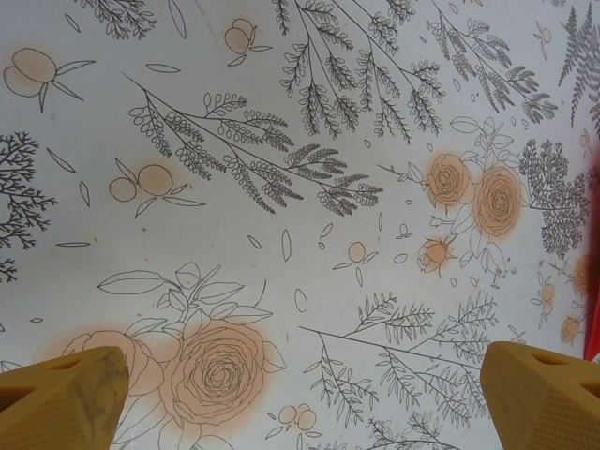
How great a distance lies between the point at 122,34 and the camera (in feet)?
0.397

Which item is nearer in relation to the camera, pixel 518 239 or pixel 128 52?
pixel 128 52

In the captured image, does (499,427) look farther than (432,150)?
No

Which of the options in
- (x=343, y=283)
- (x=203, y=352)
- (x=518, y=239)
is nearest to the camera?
(x=203, y=352)

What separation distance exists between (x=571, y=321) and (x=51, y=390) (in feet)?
0.971

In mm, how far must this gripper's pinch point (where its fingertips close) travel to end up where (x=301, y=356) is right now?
69

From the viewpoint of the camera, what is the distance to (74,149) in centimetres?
11.7

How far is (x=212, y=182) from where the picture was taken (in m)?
0.137

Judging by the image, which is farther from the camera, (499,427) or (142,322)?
(142,322)

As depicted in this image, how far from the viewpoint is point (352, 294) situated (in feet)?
0.552

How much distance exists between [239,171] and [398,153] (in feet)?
0.257

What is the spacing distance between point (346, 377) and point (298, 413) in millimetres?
27

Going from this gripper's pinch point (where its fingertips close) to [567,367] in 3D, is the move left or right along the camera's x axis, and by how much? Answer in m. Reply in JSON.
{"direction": "right", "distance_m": 0.053}

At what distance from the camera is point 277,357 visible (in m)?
0.154

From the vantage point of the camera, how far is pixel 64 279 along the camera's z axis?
11.9 centimetres

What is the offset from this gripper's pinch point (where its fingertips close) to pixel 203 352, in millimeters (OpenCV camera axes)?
(-37, 14, 47)

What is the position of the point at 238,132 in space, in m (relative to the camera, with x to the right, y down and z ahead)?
(-0.022, -0.035, 0.140)

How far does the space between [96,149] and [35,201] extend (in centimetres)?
2.4

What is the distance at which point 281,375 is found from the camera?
6.12 inches

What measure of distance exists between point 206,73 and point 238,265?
7.2 cm

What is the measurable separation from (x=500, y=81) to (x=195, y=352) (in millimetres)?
206

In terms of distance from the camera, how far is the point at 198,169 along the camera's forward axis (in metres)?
0.135

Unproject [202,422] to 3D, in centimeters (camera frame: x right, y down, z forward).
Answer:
(-3.6, 7.6, 14.2)

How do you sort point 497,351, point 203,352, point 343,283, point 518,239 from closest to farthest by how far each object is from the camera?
1. point 497,351
2. point 203,352
3. point 343,283
4. point 518,239

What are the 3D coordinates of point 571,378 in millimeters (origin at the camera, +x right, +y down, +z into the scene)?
(53, 29, 70)

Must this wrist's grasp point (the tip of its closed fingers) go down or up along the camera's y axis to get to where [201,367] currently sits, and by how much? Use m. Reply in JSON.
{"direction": "down", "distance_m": 0.019}

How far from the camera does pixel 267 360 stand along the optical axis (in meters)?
0.152
